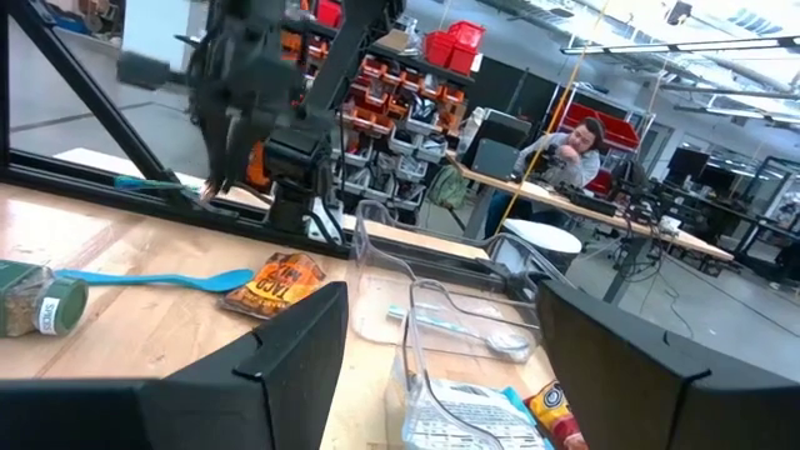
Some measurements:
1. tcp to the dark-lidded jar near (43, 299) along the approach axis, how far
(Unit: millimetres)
~160 millimetres
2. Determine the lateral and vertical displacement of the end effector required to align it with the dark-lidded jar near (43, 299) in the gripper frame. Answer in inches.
Left 11 inches, down 4 inches
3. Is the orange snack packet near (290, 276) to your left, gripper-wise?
Yes
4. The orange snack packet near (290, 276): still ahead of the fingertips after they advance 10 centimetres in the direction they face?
Yes
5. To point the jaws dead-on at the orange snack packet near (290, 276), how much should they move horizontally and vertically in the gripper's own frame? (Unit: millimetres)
Left 139 millimetres, down 162 millimetres
